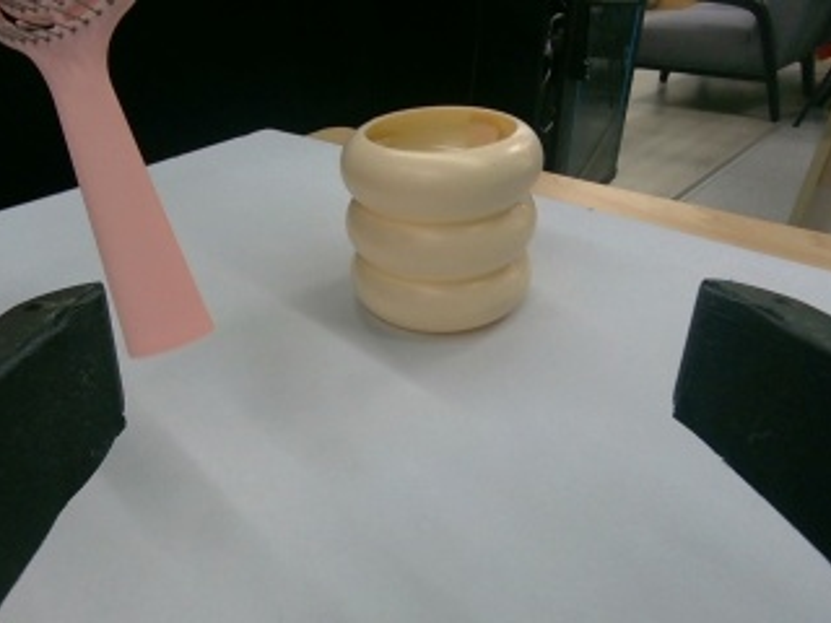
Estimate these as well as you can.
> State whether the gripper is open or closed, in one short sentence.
The gripper is open.
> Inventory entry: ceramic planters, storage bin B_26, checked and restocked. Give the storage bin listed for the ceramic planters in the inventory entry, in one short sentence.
The ceramic planters are in storage bin B_26.
> Does the cup at column 445, row 219 stretch wider than 7.6 centimetres? Write 1 for yes and 0 for no.
1
> From where the camera stands, is the cup at column 445, row 219 or the brush handle at column 128, row 219 closer?
The brush handle
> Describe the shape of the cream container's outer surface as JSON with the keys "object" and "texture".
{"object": "cream container", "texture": "smooth, with three stacked rounded rings"}
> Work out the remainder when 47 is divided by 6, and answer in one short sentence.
The remainder is 5.
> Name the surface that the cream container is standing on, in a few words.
A white-covered tabletop.
